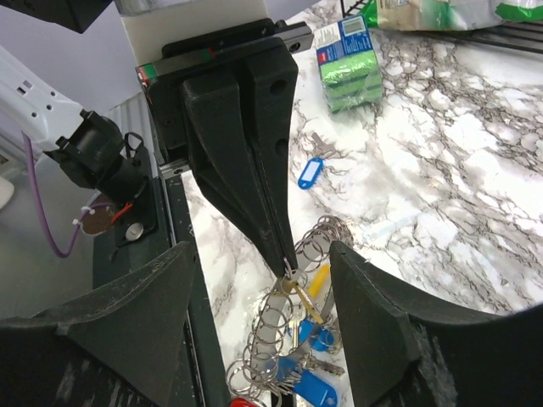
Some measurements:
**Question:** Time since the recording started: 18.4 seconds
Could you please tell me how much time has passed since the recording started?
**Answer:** 18.4 seconds have passed since the recording started.

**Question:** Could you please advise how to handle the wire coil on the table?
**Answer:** Lift it gently, without stretching or snagging it.

**Question:** How far does the hand need to go straight ahead to be even with the spot @ 310,170? Use millimetres. Answer in a sentence.
**Answer:** Only counting the approach direction, the spot @ 310,170 is forward of the fingertip plane by 232 mm.

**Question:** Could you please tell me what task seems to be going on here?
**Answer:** Picking up or sorting keys

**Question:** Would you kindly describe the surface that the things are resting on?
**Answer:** They are on a white tabletop with a grey and brown marble pattern.

**Question:** How far to the left or right of where the gripper is pointing is the spot @ 310,170? Use millimetres. Answer in a sentence.
**Answer:** Seen from the wrist camera, the spot @ 310,170 is offset from the fingertips by 56 mm right.

